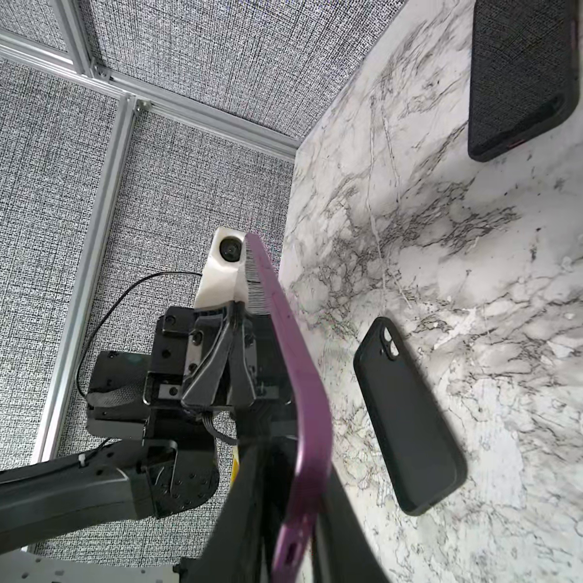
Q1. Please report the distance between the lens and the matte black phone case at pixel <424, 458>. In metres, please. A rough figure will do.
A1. 0.26 m

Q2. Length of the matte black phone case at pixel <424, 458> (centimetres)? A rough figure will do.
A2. 15 cm

